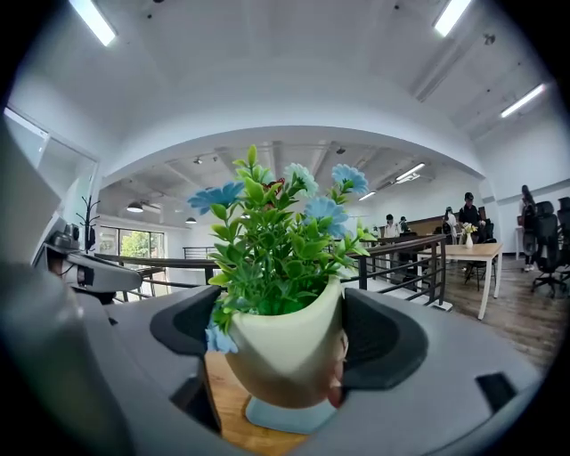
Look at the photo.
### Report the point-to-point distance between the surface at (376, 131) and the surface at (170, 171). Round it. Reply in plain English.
Roughly 562 cm.

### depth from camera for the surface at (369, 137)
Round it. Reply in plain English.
Depth: 123 cm.

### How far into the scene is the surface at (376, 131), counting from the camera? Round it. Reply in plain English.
Approximately 115 cm.

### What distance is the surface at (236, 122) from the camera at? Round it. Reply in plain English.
115 cm or so.

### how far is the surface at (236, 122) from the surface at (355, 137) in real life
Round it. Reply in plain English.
Best guess: 131 cm.

